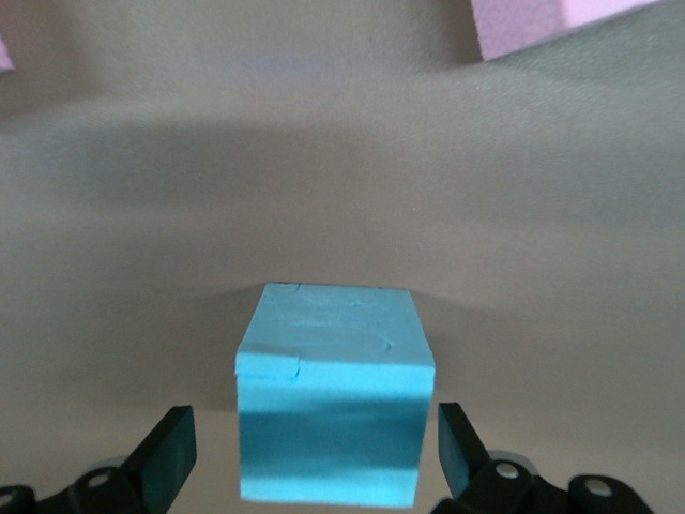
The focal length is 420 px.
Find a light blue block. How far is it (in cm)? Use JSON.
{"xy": [336, 366], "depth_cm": 12.4}
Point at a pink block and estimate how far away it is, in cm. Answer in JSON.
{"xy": [512, 26], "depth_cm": 11.7}
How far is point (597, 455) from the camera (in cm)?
20.6
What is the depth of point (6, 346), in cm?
19.1
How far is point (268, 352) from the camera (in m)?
0.13
